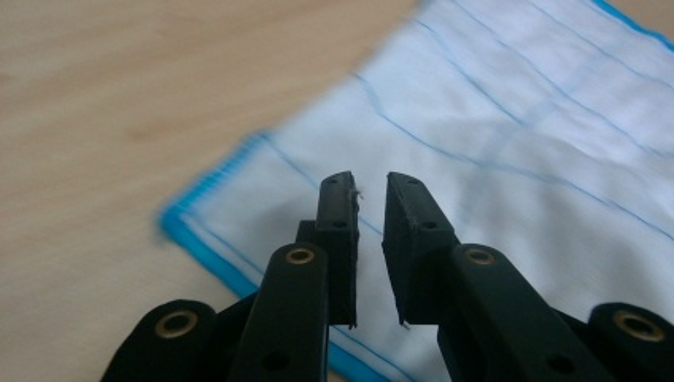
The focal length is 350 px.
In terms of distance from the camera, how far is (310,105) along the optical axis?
0.519 feet

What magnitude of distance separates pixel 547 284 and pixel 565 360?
9.9 cm

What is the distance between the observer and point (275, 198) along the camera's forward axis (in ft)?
0.446

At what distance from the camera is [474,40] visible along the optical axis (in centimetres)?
18.6

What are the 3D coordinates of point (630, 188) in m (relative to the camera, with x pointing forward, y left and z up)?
(0.155, -0.133, 0.001)

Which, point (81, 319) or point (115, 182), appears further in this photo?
point (115, 182)

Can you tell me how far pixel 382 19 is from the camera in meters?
0.190

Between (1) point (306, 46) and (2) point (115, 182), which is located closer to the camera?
(2) point (115, 182)

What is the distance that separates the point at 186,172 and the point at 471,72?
0.144m

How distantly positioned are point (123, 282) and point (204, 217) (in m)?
0.034

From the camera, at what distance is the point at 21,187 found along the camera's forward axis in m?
0.128

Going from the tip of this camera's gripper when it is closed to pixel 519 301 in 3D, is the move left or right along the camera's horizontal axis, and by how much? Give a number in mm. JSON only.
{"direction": "right", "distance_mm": 20}

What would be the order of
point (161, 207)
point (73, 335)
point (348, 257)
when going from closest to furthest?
point (348, 257), point (73, 335), point (161, 207)

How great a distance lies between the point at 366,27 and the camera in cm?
18.6

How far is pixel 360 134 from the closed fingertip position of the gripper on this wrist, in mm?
50

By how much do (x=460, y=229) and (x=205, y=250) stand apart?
96 mm

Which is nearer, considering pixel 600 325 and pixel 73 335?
pixel 600 325

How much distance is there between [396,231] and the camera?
89 millimetres

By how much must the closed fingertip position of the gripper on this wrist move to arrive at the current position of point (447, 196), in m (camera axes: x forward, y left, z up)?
(0.032, -0.036, 0.000)

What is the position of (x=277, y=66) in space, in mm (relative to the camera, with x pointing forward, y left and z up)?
(167, 29, 61)

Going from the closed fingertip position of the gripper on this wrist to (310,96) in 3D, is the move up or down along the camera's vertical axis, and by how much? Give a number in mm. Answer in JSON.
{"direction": "up", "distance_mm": 46}

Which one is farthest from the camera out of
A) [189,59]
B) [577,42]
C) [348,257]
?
[577,42]

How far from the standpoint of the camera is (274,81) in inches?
6.39

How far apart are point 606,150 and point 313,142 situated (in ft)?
0.458

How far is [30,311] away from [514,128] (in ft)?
0.665

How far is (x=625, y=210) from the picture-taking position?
149 mm

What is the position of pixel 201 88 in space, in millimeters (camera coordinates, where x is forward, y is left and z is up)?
(157, 62, 47)
